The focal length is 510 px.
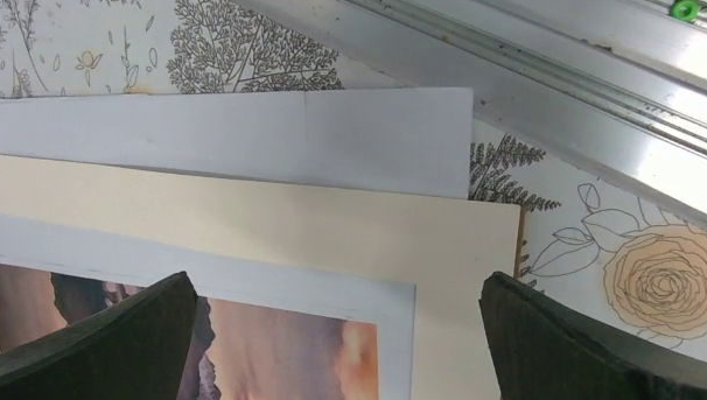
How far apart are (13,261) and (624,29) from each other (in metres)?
0.356

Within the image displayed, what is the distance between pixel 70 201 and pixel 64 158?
25 mm

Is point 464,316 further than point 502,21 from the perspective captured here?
Yes

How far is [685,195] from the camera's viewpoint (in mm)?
170

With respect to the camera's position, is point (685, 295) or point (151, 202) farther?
point (151, 202)

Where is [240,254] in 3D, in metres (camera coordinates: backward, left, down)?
(-0.244, 0.055, 0.027)

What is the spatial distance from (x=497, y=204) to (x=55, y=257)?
0.261 m

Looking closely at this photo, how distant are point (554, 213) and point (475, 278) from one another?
0.128ft

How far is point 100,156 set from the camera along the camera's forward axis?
0.266 metres

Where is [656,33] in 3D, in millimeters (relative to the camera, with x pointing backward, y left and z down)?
(-168, -98, -54)

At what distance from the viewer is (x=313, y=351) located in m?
0.240

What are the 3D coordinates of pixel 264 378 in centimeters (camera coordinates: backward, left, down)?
(-25.5, 4.6, 9.2)

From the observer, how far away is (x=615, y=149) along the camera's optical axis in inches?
6.95

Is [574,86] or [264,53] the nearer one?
[574,86]

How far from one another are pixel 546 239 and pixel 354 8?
11.6 cm

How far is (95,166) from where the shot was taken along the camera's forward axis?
26.9 cm

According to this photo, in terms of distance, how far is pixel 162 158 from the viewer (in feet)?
0.819

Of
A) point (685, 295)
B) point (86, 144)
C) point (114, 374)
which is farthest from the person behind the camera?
point (86, 144)

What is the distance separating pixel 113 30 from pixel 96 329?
196 millimetres

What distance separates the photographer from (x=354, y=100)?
0.673 ft

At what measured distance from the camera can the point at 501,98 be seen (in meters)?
0.188

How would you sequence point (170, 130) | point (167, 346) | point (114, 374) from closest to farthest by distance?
point (114, 374)
point (167, 346)
point (170, 130)

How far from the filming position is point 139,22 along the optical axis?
0.778ft
